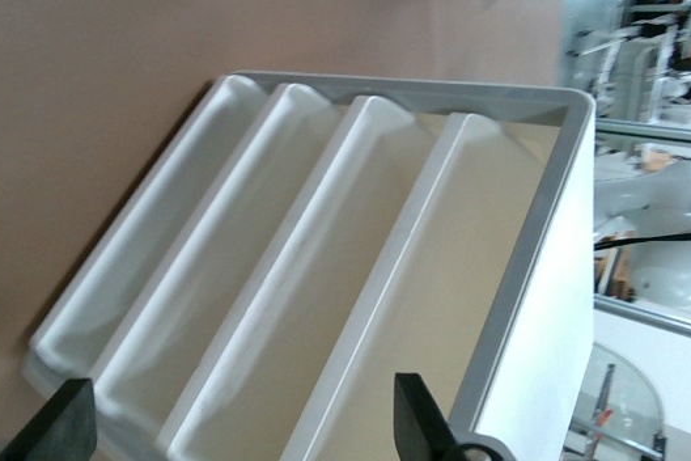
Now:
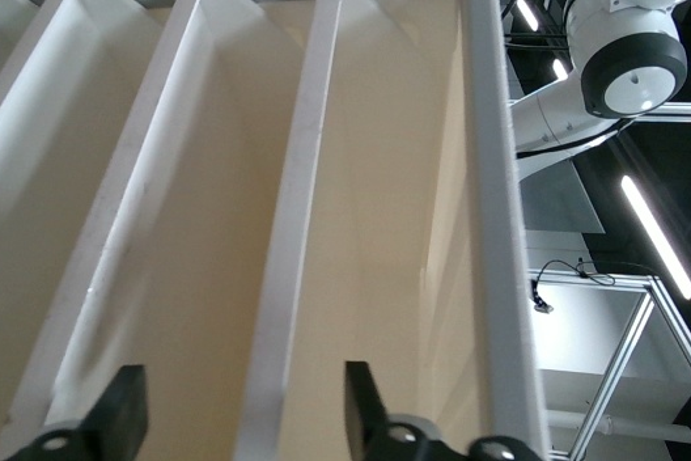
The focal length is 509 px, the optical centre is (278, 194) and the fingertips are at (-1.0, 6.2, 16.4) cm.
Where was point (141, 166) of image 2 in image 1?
[297, 234]
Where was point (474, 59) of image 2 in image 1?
[540, 187]
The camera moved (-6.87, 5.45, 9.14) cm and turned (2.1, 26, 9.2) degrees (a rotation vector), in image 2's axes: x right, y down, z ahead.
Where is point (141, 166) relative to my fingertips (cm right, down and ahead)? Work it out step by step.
Match in image 1: (297, 234)
Lens distortion: small
Without the rotation = (297, 234) rotated by (-2.1, -26, -9.2) degrees = (62, 274)
Disparity in y = 274 - 166 = 108 px
Pixels from centre = 274 - 194 = 80 px
Depth = (focal length * move down - pixels from centre * move ahead) / disparity = (509 * 5.45 - 80 * 9.14) / 108 = (2774.05 - 731.2) / 108 = 2042.85 / 108 = 18.9 cm
Right of the camera = (x - centre x) * depth / focal length = (141 - 278) * 18.9 / 509 = -5.1 cm
Down from the camera = (y - centre y) * depth / focal length = (166 - 194) * 18.9 / 509 = -1.0 cm
Offset = (right, down, depth) - fingertips = (-5.1, -1.0, 18.9) - (-1.0, 6.2, 16.4) = (-4.1, -7.2, 2.5) cm
Between the fingers? no
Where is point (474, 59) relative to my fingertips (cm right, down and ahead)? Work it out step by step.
Match in image 1: (540, 187)
Lens distortion: small
Without the rotation = (540, 187) rotated by (-2.1, -26, -9.2) degrees = (287, 186)
Disparity in x = 287 - 474 = -187 px
Pixels from centre = 287 - 278 = 9 px
Depth = (focal length * move right - pixels from centre * move ahead) / disparity = (509 * (-6.87) - 9 * 9.14) / (-187) = (-3496.83 - 82.26) / (-187) = -3579.09 / (-187) = 19.1 cm
Right of the camera = (x - centre x) * depth / focal length = (474 - 278) * 19.1 / 509 = 7.4 cm
Down from the camera = (y - centre y) * depth / focal length = (59 - 194) * 19.1 / 509 = -5.1 cm
Offset = (right, down, depth) - fingertips = (7.4, -5.1, 19.1) - (-1.0, 6.2, 16.4) = (8.4, -11.3, 2.7) cm
Between the fingers? no
